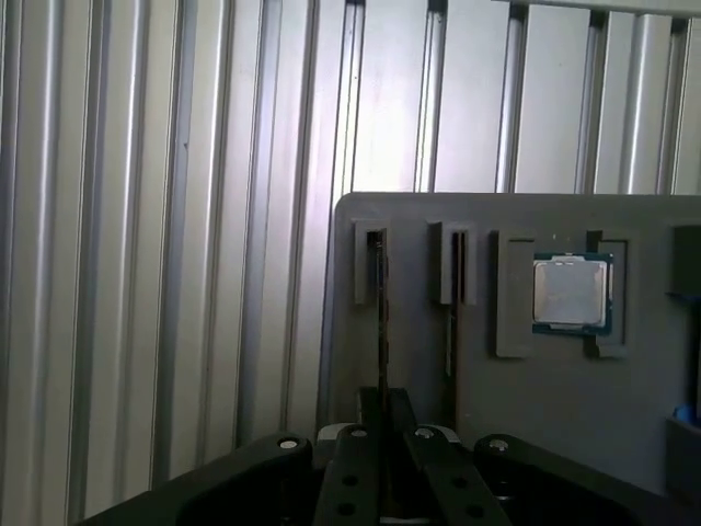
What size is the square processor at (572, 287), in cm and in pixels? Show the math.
True span ≈ 3.7 cm
Edges: (571, 333), (573, 253)
Apparent span = √((573 − 571)² + (333 − 253)²) = 80 px
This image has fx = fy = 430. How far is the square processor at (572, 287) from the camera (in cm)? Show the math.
Distance from the camera = focal length × true span / apparent span = 430 × 3.7 / 80 = 19.9 cm
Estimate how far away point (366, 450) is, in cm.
10.6
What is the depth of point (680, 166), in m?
0.206
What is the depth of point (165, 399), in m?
0.206
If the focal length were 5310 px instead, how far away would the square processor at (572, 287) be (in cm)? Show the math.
Distance from the camera = focal length × true span / apparent span = 5310 × 3.7 / 80 = 245.6 cm
